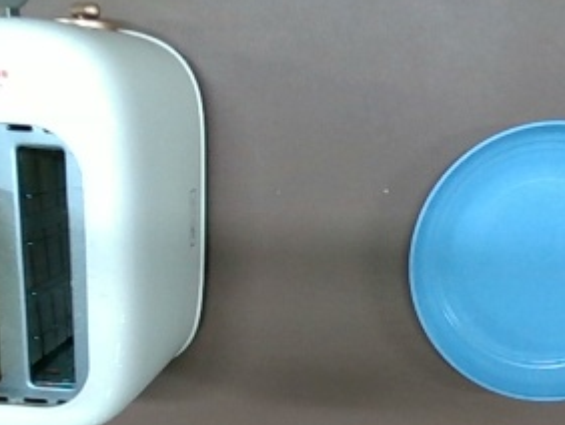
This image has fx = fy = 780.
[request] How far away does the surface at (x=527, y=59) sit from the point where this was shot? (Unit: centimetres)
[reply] 52 centimetres from the camera.
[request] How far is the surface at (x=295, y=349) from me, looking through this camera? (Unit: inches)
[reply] It's about 23 inches away.
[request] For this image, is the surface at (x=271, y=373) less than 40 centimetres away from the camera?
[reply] No
